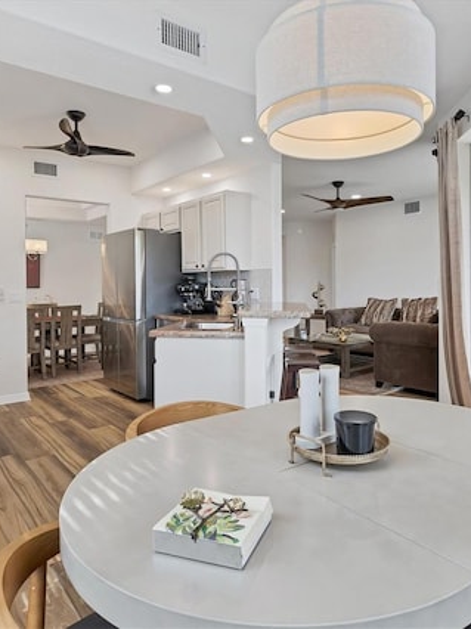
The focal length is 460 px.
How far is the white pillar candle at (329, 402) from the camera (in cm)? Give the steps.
Endpoints: (331, 364), (331, 441)
Actual size ≈ 21.7 cm
Size in pixels = 441 − 364 = 77 px
Distance from the camera = focal length × actual size / size in pixels = 460 × 21.7 / 77 = 129.6 cm
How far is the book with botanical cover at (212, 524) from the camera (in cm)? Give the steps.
Endpoints: (152, 527), (267, 527)
Actual size ≈ 19.7 cm
Size in pixels = 267 − 152 = 115 px
Distance from the camera = focal length × actual size / size in pixels = 460 × 19.7 / 115 = 78.8 cm
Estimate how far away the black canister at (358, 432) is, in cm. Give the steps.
Endpoints: (355, 409), (355, 455)
Actual size ≈ 11.5 cm
Size in pixels = 455 − 409 = 46 px
Distance from the camera = focal length × actual size / size in pixels = 460 × 11.5 / 46 = 115.0 cm
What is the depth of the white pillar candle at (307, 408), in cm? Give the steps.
Endpoints: (311, 368), (308, 449)
Actual size ≈ 21.9 cm
Size in pixels = √((311 − 308)² + (449 − 368)²) = 81 px
Distance from the camera = focal length × actual size / size in pixels = 460 × 21.9 / 81 = 124.4 cm
